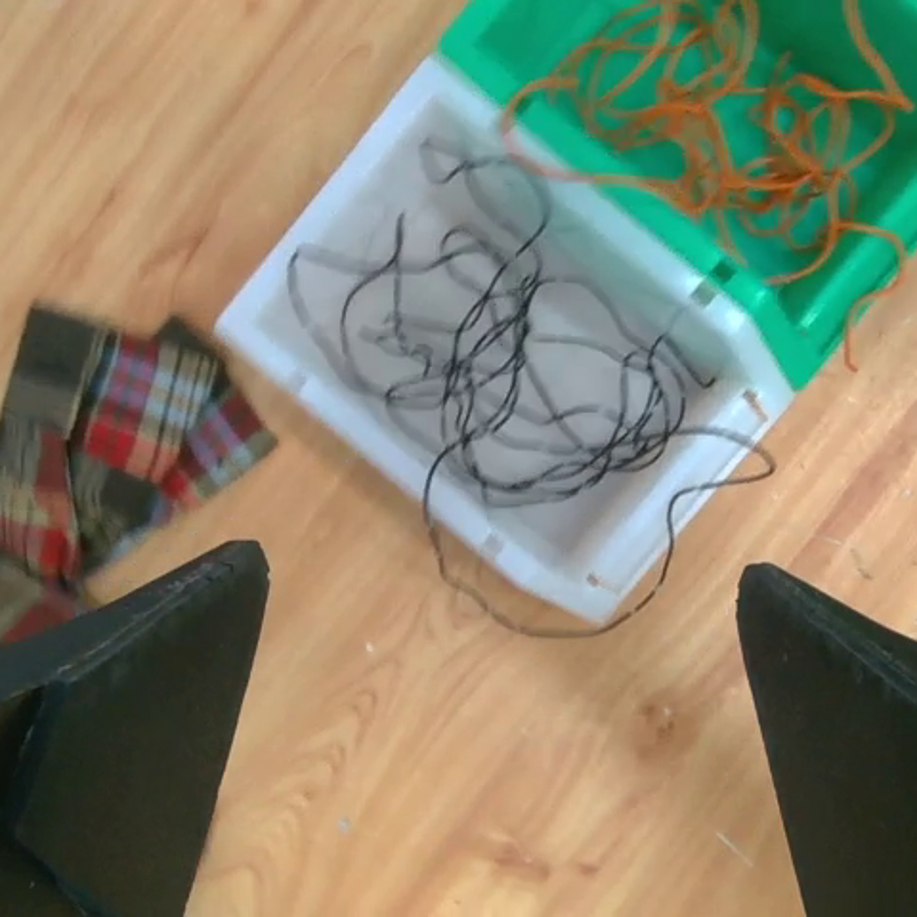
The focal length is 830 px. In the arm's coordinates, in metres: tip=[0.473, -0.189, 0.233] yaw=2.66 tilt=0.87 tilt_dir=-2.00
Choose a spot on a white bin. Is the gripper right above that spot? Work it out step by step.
White bin: pixel (574, 549)
Where the gripper would land: (535, 509)
Gap right in the picture: about 0.017 m
Gap up in the picture: about -0.015 m
Picture right, in the arm's axes = (cos(yaw), sin(yaw)) = (cos(2.66), sin(2.66)) = (-0.886, 0.463)
Picture up, in the arm's axes = (-sin(yaw), cos(yaw)) = (-0.463, -0.886)
Move = gap right * picture right + gap up * picture up = 0.017 * (-0.886, 0.463) + (-0.015) * (-0.463, -0.886) = (-0.008, 0.021) m
Target = tip + move = (0.473, -0.189) + (-0.008, 0.021) = (0.465, -0.168) m
Length of the move = sqrt((-0.008)^2 + 0.021^2) = 0.022 m
Lined up (within 0.02 m)? 0.022 >= 0.02, so no
